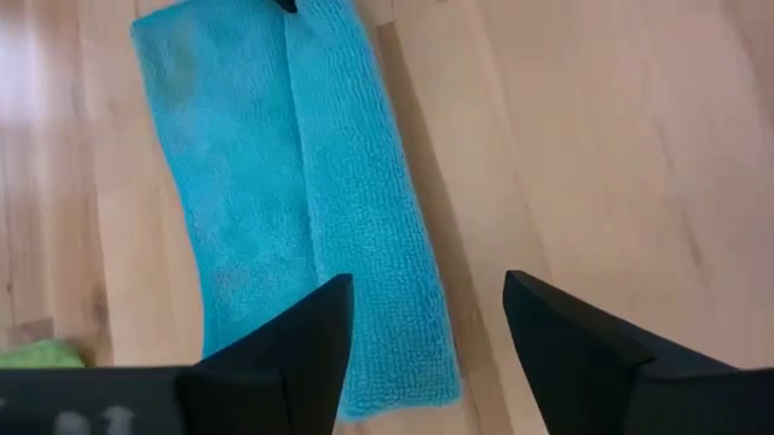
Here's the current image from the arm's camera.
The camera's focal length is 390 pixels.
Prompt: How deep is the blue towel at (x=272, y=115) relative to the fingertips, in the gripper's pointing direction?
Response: The blue towel at (x=272, y=115) is 0.10 metres ahead.

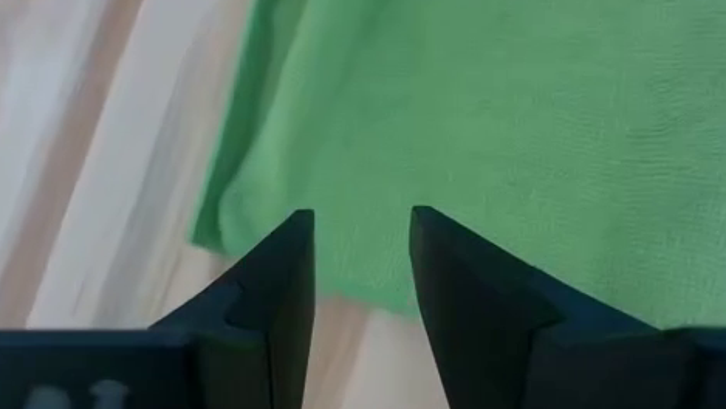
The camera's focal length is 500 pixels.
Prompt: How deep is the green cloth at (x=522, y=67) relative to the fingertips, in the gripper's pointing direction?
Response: The green cloth at (x=522, y=67) is 0.10 metres ahead.

